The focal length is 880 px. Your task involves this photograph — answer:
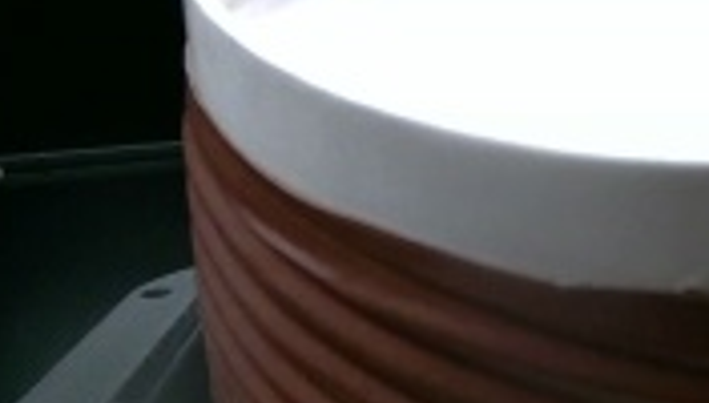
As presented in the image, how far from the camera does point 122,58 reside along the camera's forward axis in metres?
1.32

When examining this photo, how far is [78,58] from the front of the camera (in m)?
1.30

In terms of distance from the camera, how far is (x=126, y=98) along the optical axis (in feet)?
4.38

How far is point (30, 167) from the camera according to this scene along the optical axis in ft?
4.22

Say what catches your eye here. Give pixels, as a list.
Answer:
- cup [614,364]
